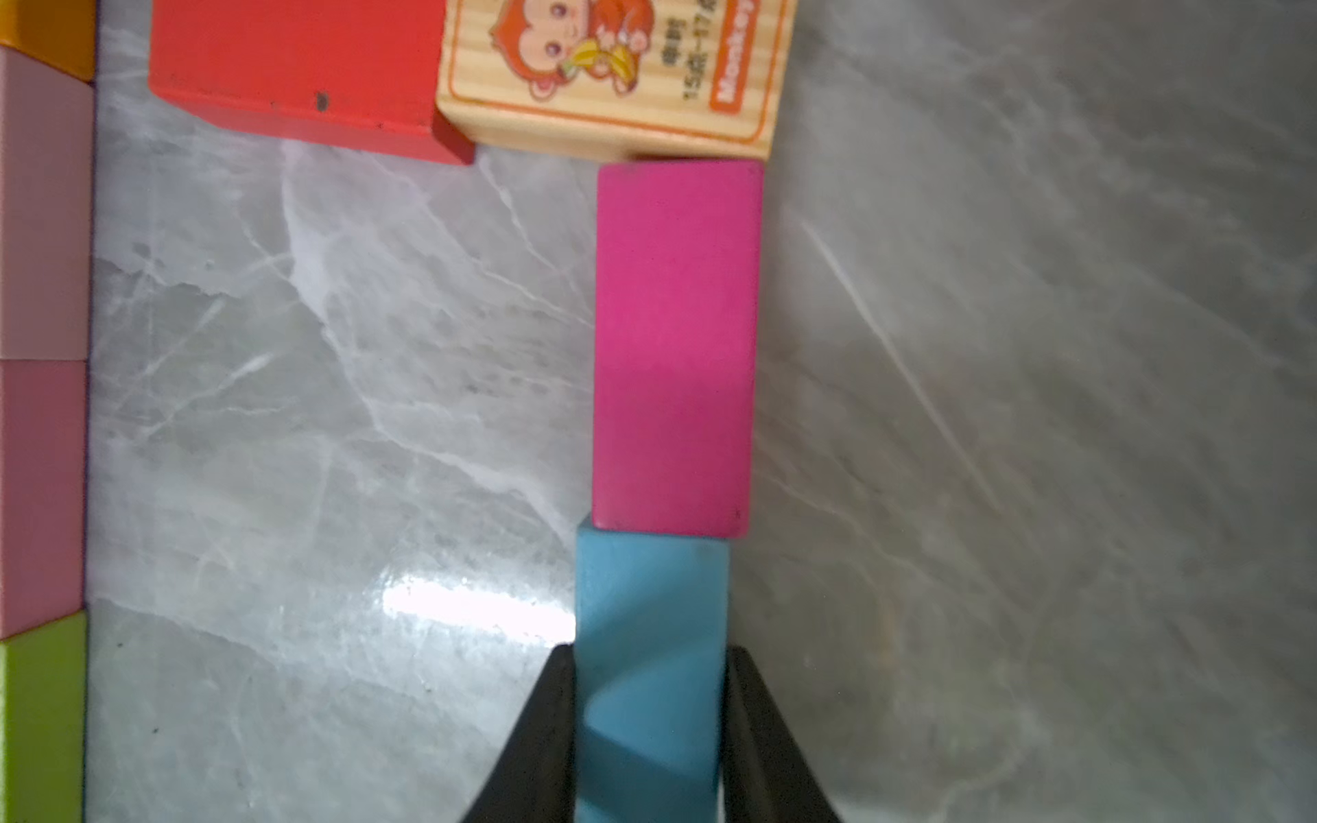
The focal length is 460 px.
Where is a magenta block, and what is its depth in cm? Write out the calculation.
Pixel: (673, 342)
Edge pixels: (595, 345), (756, 350)
Size in the image = sqrt((756 - 595)^2 + (350 - 345)^2) = 161 px
Physical size ≈ 2.8 cm
Distance from the camera = focal length * physical size / size in the image = 460 * 2.8 / 161 = 8.0 cm
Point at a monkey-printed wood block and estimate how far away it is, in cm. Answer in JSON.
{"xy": [612, 70], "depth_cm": 7.8}
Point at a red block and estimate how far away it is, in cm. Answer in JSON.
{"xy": [299, 64], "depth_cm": 8.5}
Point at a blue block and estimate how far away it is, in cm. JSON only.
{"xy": [651, 590], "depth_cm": 8.4}
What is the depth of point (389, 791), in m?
0.112
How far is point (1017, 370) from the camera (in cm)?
8.8
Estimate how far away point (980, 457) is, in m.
0.089
